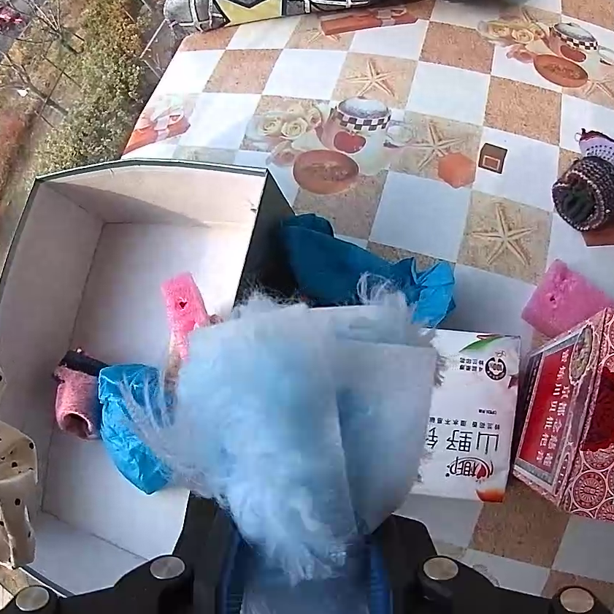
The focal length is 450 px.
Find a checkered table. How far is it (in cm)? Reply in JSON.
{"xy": [447, 59], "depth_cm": 31.8}
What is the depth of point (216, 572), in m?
0.08
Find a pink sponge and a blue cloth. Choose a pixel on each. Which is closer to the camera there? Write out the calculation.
Pink sponge: pixel (181, 307), depth ≈ 24.9 cm
Blue cloth: pixel (345, 263), depth ≈ 27.7 cm
Depths: 24.9 < 27.7
Answer: pink sponge
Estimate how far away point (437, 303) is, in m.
0.24
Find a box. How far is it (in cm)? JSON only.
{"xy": [60, 278], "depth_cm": 34.2}
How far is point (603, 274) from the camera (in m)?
0.27
